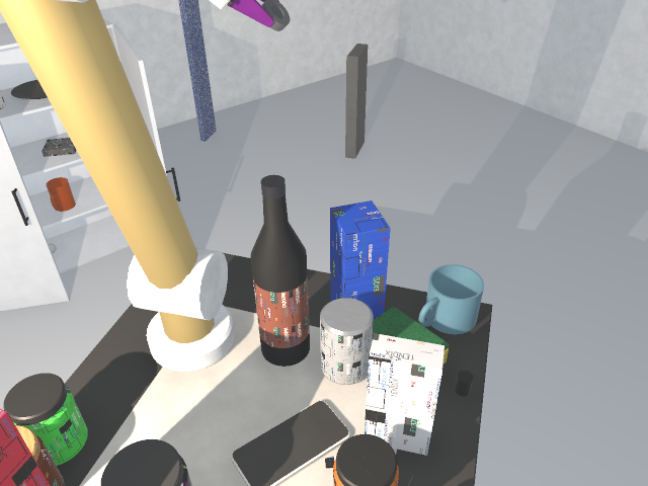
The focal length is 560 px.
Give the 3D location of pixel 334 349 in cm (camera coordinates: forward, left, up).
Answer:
(76.8, -1.5, -14.7)

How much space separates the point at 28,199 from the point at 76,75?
5.442 feet

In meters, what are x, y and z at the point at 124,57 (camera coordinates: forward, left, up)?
(1.993, 0.715, 0.664)

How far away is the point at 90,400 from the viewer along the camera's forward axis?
2.619ft

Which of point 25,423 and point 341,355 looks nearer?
point 25,423

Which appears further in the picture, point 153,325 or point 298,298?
point 153,325

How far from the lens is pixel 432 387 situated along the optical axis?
25.17 inches

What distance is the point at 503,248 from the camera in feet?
8.141

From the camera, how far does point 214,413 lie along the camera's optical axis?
0.775 m

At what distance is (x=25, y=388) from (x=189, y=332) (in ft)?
0.727

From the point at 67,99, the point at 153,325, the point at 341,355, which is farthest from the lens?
the point at 153,325

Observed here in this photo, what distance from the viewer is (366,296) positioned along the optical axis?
2.834 feet

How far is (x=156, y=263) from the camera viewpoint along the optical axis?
2.339 ft

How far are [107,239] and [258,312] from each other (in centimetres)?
197.2

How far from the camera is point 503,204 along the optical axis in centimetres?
276.7

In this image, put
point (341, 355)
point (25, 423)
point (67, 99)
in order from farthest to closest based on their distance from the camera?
point (341, 355) → point (25, 423) → point (67, 99)

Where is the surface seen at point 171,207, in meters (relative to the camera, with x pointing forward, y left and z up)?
(0.673, 0.184, 0.043)

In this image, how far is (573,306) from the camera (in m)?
2.185

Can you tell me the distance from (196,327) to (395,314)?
30.3 centimetres

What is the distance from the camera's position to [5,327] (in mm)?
2127

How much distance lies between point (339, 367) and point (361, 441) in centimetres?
16.4

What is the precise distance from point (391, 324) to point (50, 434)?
0.482 metres

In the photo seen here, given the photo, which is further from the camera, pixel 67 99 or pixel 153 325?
pixel 153 325
